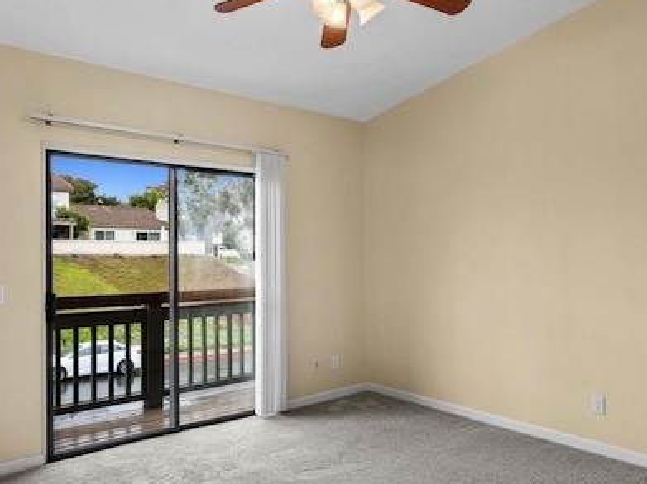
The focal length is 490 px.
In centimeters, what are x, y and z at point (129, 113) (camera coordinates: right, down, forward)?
(-141, -93, 349)

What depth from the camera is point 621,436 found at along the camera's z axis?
11.1 ft

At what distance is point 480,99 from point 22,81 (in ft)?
11.1

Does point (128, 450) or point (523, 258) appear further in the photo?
point (523, 258)

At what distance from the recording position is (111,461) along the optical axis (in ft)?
10.1

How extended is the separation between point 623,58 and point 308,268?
9.02 ft

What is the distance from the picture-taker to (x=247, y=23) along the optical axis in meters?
3.19

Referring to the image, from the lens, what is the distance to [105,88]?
338cm

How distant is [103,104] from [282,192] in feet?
5.20

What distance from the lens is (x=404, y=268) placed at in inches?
185

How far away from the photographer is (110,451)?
325cm

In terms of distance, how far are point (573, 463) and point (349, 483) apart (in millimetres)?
1484

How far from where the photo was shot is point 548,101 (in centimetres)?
377

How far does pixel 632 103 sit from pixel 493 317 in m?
1.75

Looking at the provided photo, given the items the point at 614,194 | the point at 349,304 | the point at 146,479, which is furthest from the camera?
the point at 349,304

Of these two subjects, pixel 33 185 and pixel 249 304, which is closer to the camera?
pixel 33 185

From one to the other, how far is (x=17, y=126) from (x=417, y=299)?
11.3ft

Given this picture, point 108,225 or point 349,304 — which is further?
point 349,304

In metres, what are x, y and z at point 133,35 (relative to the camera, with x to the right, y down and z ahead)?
(-1.22, -1.32, 3.10)

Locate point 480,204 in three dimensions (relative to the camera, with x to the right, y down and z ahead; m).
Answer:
(1.26, -0.30, 4.17)

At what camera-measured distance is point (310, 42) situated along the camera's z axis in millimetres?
3497

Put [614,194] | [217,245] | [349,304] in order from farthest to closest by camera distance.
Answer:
[349,304], [217,245], [614,194]

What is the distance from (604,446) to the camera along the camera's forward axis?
135 inches
